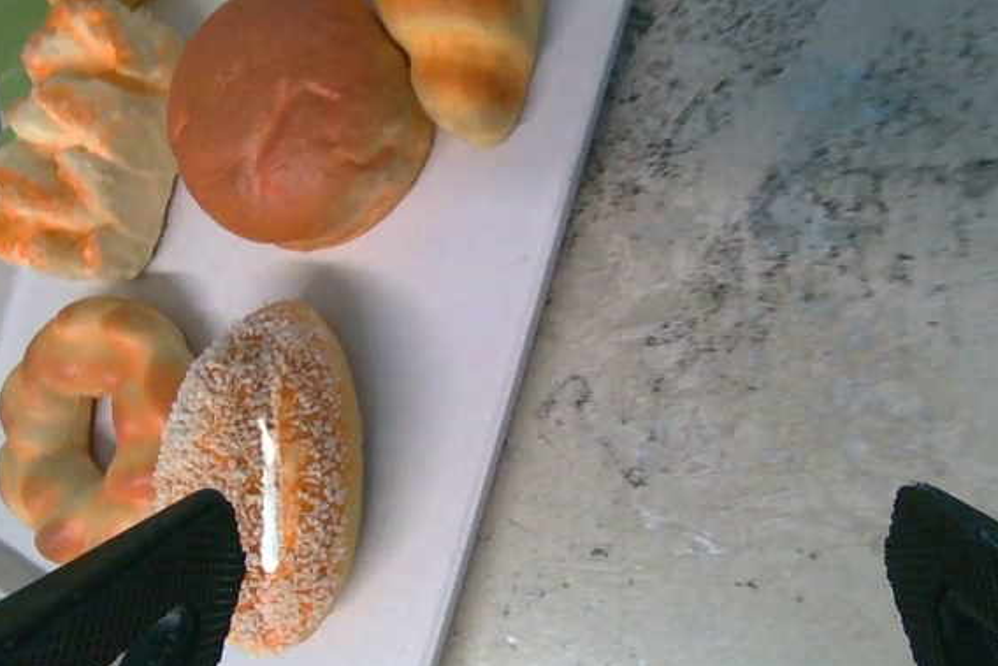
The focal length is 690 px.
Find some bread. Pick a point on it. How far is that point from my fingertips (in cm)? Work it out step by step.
Where the fingertips would meet: pixel (562, 524), depth: about 9.6 cm
Bread: pixel (299, 130), depth: about 20.9 cm
Ahead = object depth - fingertip depth = 20.9 - 9.6 = 11.3 cm
Right of the fingertips: about -7.8 cm
Down from the fingertips: about -8.1 cm
Straight-line distance = sqrt(ahead^2 + right^2 + down^2) = sqrt(11.3^2 + (-7.8)^2 + (-8.1)^2) = 15.9 cm
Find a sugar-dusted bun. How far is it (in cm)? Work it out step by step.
Location: (264, 429)
Edge pixels: (259, 310), (259, 652)
Size in the image = 652 - 310 = 342 px
Physical size: about 10.9 cm
Depth = focal length * physical size / size in the image = 690 * 10.9 / 342 = 22.0 cm
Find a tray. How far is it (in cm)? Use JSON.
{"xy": [433, 301], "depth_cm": 23.6}
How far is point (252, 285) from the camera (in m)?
0.267
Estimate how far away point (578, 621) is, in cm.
20.7
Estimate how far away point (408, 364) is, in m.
0.238
